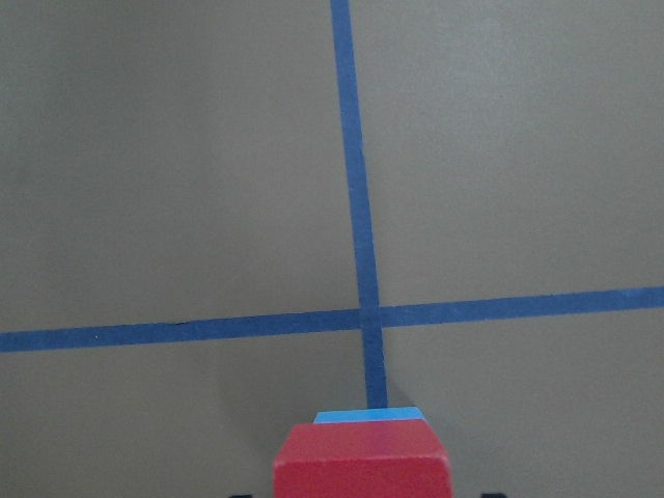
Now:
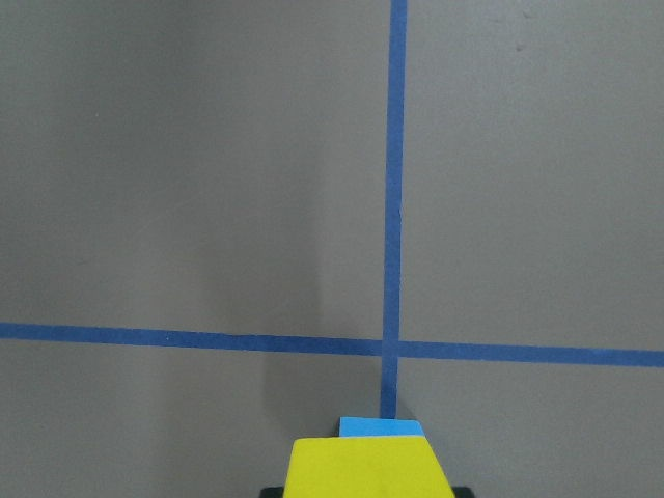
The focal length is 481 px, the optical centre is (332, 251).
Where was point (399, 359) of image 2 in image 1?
[384, 330]
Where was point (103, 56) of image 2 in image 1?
[13, 26]
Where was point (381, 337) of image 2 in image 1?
[357, 305]
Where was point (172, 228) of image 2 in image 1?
[96, 204]
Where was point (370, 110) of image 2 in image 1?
[315, 45]
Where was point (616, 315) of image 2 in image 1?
[644, 245]
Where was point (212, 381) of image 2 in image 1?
[153, 384]
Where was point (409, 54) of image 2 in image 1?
out of view
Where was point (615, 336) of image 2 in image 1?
[648, 271]
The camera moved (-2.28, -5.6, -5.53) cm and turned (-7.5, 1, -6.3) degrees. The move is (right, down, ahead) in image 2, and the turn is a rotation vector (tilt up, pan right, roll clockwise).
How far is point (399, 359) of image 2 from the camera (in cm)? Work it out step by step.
Same point in image 1: (384, 330)
Lens distortion: small
Without the rotation = (384, 330) rotated by (7.5, -1, 6.3) degrees = (369, 271)
Disparity in y = 271 - 359 = -88 px
Pixels from centre = 271 - 251 = 20 px
Depth = (focal length * move down - pixels from centre * move ahead) / disparity = (481 * (-5.6) - 20 * (-5.53)) / (-88) = (-2693.6 - (-110.6)) / (-88) = -2583 / (-88) = 29.4 cm
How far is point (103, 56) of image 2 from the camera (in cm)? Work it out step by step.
Same point in image 1: (13, 26)
Lens distortion: small
Without the rotation = (13, 26) rotated by (7.5, -1, 6.3) degrees = (7, -98)
Disparity in y = -98 - 56 = -154 px
Pixels from centre = -98 - 251 = -349 px
Depth = (focal length * move down - pixels from centre * move ahead) / disparity = (481 * (-5.6) - (-349) * (-5.53)) / (-154) = (-2693.6 - 1929.97) / (-154) = -4623.57 / (-154) = 30.0 cm
